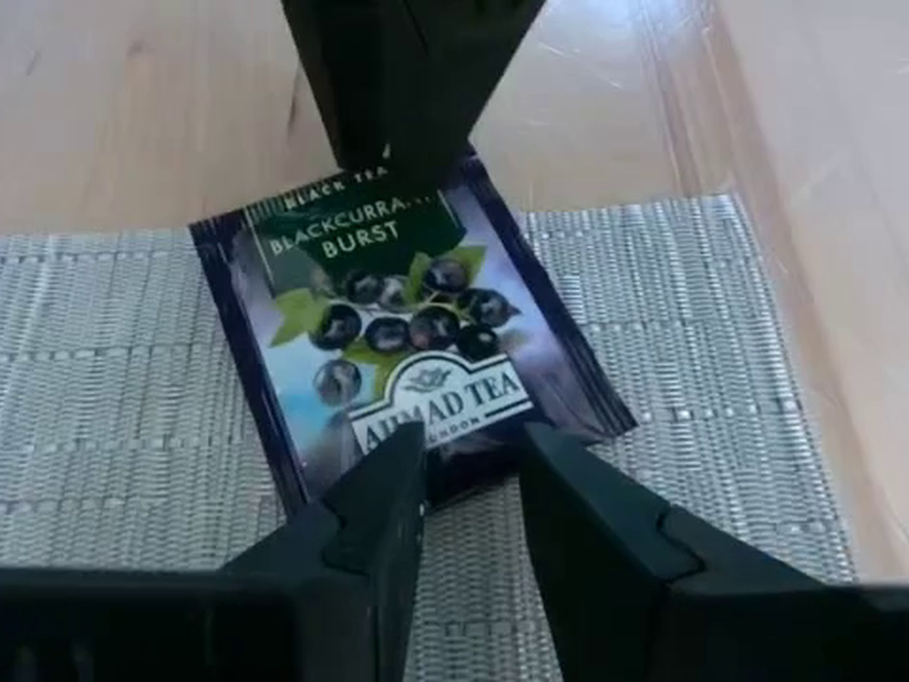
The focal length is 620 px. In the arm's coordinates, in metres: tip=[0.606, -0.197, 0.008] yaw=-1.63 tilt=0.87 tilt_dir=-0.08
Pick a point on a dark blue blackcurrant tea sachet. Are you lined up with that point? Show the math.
Dark blue blackcurrant tea sachet: pixel (398, 323)
Going straight down, the gripper lands at: (459, 454)
Offset right in the picture ≈ -0.012 m
Offset up in the picture ≈ 0.026 m
Picture right, in the arm's axes = (cos(yaw), sin(yaw)) = (cos(-1.63), sin(-1.63)) = (-0.059, -0.998)
Picture up, in the arm's axes = (-sin(yaw), cos(yaw)) = (0.998, -0.059)
Move = offset right × picture right + offset up × picture up = -0.012 × (-0.059, -0.998) + 0.026 × (0.998, -0.059) = (0.027, 0.010) m
New position = tip + move = (0.606, -0.197) + (0.027, 0.010) = (0.633, -0.187) m
Length of the move = √(0.027² + 0.010²) = 0.029 m
Lined up (within 0.02 m)? 0.029 ≥ 0.02, so no
